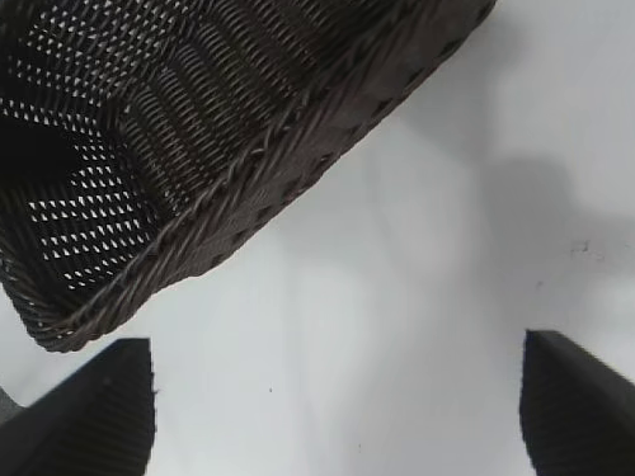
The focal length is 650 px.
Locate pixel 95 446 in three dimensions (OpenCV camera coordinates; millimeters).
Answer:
(-32, 30, 97)

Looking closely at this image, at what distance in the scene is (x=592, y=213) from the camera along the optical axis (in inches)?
11.11

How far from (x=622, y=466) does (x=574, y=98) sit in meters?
0.238

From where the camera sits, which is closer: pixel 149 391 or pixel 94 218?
pixel 149 391

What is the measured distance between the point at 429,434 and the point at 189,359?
0.481 feet

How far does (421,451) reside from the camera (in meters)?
0.304

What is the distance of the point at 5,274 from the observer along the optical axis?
0.325 meters

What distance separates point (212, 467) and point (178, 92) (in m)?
0.213

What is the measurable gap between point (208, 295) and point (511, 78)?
202 mm

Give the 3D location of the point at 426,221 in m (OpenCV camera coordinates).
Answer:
(0.053, -0.008, 0.319)

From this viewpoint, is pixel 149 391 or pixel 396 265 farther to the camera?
pixel 396 265

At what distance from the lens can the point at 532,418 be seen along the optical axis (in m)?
0.117

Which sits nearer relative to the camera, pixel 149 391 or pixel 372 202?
pixel 149 391

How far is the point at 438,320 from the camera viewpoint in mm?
309

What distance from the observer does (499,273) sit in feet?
0.978

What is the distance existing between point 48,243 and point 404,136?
19.2 cm

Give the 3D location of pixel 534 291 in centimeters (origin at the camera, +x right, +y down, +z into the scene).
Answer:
(9.6, 2.4, 28.9)

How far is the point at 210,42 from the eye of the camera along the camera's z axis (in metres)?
0.374

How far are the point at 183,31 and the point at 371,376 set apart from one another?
0.223m

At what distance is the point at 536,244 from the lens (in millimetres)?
292

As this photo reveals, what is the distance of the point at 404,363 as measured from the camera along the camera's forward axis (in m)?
0.314
